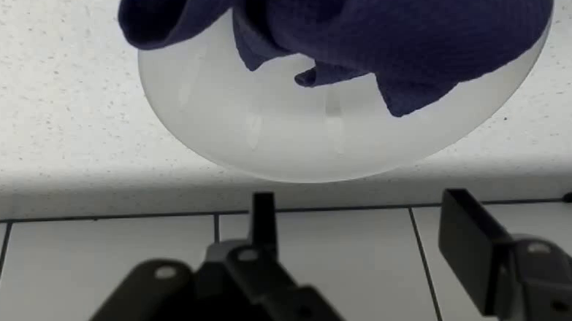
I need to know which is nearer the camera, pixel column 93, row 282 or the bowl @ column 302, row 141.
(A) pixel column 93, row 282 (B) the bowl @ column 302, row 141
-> B
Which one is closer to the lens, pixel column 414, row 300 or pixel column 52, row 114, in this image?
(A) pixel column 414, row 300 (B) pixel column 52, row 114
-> B
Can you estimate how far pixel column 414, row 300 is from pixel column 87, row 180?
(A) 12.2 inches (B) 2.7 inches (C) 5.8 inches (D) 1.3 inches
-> A
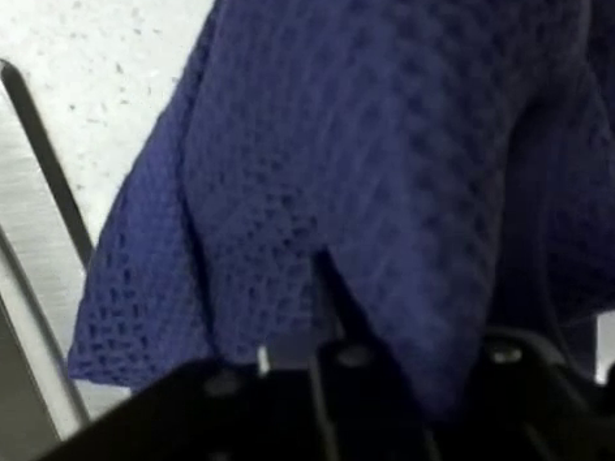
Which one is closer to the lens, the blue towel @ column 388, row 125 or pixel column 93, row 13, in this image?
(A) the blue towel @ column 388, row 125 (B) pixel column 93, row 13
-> A
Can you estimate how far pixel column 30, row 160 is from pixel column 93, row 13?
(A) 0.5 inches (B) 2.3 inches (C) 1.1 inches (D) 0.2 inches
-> B
